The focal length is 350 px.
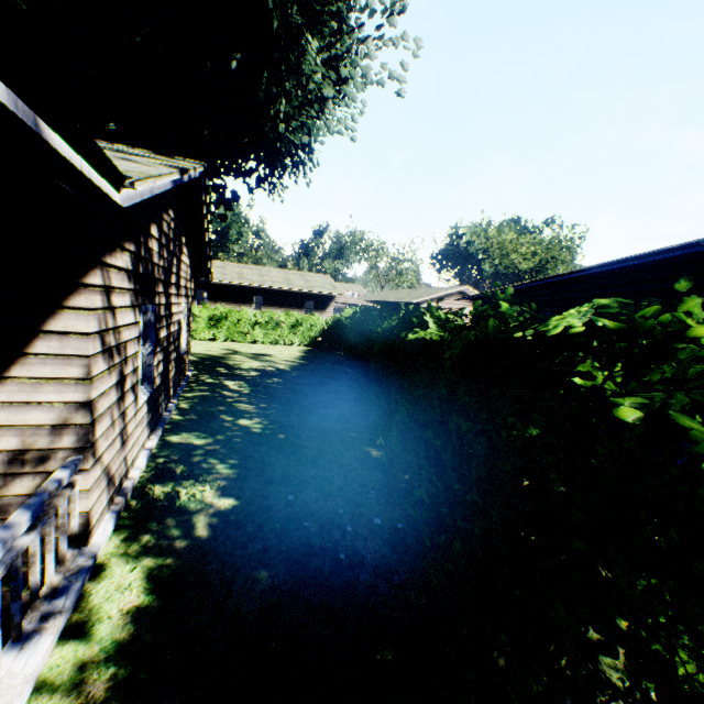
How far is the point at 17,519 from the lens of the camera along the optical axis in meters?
2.52

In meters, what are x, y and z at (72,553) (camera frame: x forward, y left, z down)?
(3.51, 2.79, 2.01)

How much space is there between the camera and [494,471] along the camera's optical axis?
8.74 ft

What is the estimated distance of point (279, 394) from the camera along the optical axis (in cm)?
1144

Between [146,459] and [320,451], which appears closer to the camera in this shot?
[146,459]

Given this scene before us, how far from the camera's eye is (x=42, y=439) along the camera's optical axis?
3426 mm

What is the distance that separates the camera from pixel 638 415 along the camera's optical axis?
1079 mm

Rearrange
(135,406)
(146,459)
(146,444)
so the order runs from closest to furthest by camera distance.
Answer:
(135,406), (146,459), (146,444)

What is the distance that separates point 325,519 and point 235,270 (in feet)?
112

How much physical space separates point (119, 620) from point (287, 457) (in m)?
3.78

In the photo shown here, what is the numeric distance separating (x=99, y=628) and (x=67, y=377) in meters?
2.24

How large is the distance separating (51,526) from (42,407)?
1.10 meters

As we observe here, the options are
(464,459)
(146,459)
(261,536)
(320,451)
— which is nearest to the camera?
(464,459)

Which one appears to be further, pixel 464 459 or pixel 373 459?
pixel 373 459

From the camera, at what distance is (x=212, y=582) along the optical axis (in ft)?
11.9

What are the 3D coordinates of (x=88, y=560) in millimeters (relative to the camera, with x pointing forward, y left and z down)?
(3504, 2622, 2075)

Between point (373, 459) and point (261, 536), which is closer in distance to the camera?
point (261, 536)

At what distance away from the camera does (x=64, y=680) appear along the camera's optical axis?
260 centimetres

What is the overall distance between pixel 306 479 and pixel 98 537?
2.93m

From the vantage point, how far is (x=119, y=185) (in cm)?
229

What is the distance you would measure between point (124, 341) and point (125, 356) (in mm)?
225

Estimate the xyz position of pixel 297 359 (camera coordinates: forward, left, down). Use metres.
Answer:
(19.39, 3.00, 0.39)

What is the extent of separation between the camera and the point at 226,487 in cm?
546
